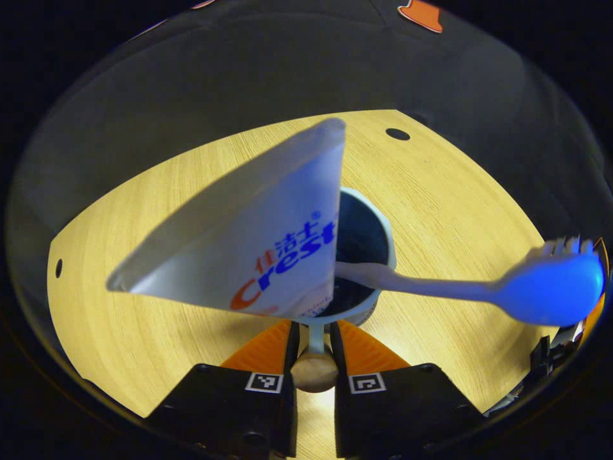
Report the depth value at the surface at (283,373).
63 millimetres
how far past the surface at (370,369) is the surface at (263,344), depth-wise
25 millimetres
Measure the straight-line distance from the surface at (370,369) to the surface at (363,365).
4 millimetres
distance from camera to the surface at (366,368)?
65 millimetres
